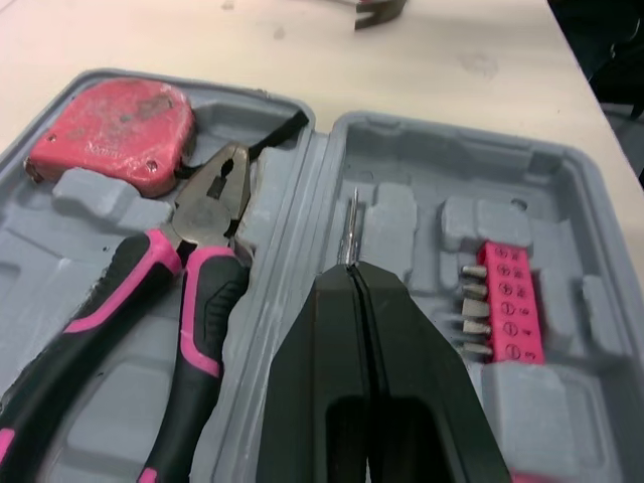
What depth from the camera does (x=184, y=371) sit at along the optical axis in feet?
0.381

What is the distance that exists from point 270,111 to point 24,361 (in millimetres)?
138

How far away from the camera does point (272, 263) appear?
0.451ft

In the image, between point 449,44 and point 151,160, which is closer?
point 151,160

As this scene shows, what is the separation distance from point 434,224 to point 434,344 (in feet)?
0.354

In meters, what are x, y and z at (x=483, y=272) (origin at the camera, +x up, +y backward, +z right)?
(-0.012, -0.144, 0.060)

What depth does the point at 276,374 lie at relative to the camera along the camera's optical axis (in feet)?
0.203

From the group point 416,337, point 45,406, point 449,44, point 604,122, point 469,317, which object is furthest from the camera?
point 449,44

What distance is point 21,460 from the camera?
0.102m

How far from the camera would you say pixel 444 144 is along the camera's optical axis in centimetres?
18.3

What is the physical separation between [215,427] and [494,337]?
0.298ft

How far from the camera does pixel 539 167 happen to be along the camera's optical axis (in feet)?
0.598

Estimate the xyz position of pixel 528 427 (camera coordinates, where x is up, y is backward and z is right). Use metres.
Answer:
(-0.053, -0.110, 0.059)

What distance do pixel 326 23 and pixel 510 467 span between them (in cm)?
28.5

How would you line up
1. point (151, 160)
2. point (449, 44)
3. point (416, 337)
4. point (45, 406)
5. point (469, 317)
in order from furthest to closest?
point (449, 44), point (151, 160), point (469, 317), point (45, 406), point (416, 337)

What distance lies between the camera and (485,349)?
0.128 meters

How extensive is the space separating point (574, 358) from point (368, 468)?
0.104 meters

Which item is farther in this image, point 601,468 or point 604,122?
point 604,122

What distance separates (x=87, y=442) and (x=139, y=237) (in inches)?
2.56

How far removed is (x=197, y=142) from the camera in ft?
0.634

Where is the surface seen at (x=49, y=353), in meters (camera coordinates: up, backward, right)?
(-0.034, -0.115, -0.080)

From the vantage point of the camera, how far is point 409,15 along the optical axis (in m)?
0.290
